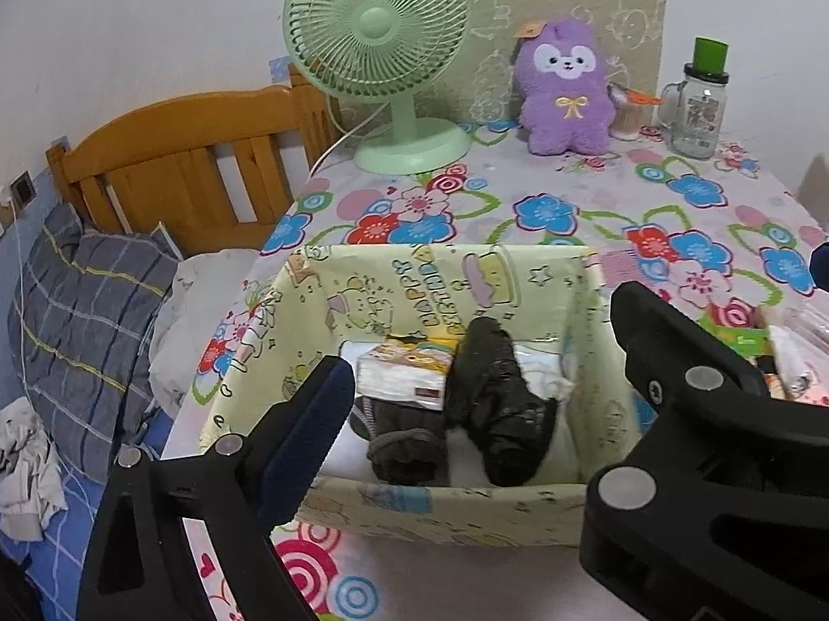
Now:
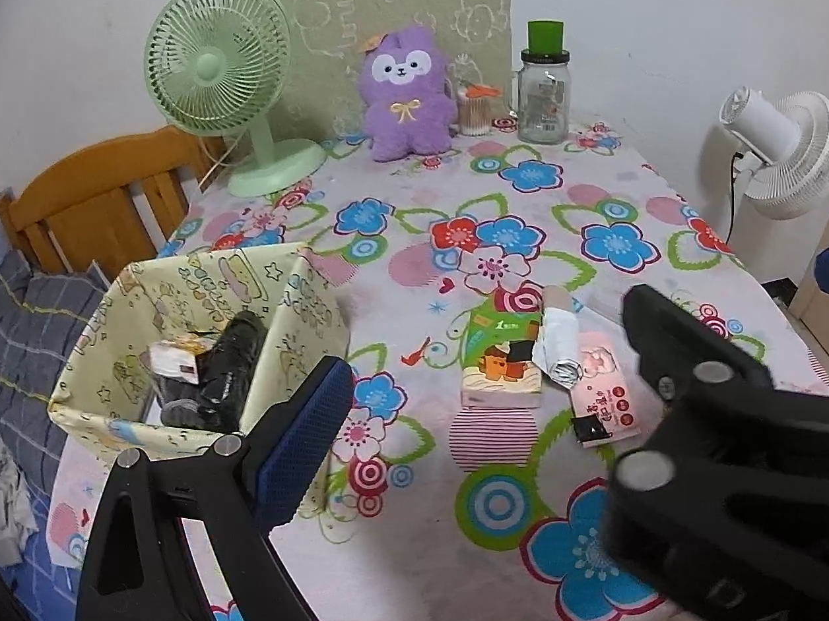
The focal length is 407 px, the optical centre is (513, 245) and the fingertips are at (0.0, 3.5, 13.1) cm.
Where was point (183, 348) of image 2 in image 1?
[421, 366]
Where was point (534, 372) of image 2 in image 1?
[777, 384]
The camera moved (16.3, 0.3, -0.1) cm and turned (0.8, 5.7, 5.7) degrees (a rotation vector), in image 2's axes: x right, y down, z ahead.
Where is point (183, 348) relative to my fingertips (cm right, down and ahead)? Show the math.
Match in image 1: (421, 366)
Lens distortion: too large to triangulate
Depth by eye ≈ 20.4 cm
Right of the camera ≈ -22.6 cm
Down from the camera ≈ 7.0 cm
Offset = (right, down, depth) - fingertips = (-22.6, 7.0, 20.4) - (0.0, 3.5, 13.1) = (-22.6, 3.5, 7.3) cm
Between the fingers? no
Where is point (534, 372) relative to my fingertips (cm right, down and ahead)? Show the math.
Match in image 1: (777, 384)
Lens distortion: too large to triangulate
Depth by eye ≈ 25.5 cm
Right of the camera ≈ 1.4 cm
Down from the camera ≈ 8.2 cm
Offset = (right, down, depth) - fingertips = (1.4, 8.2, 25.5) - (0.0, 3.5, 13.1) = (1.4, 4.7, 12.4) cm
Between the fingers? no
